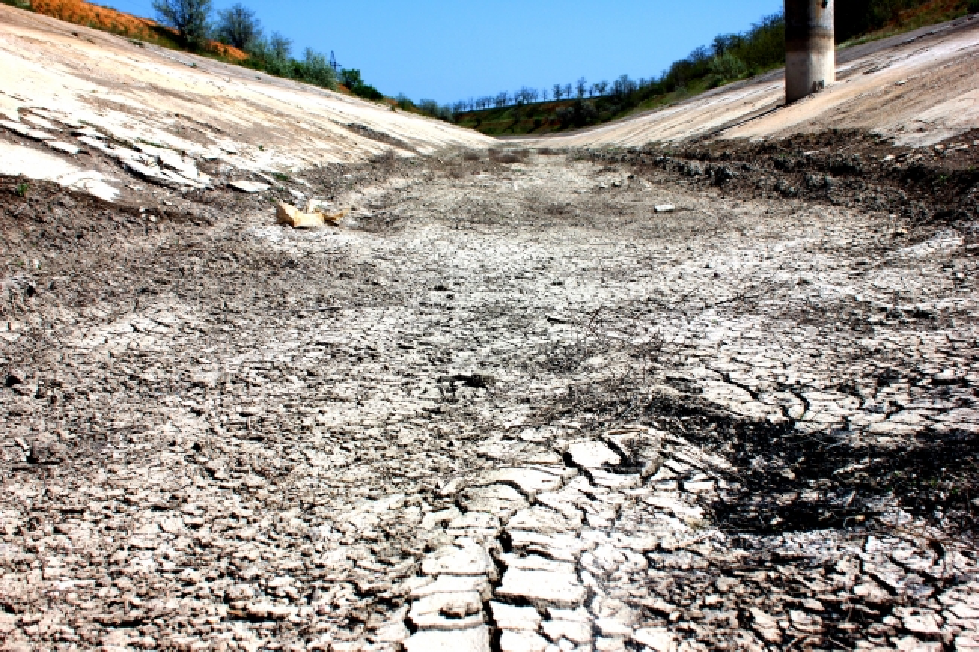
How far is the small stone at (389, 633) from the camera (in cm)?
189.0
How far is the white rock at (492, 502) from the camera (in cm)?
247.5
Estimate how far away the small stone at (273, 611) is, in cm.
199.6
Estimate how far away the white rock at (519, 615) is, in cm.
193.2
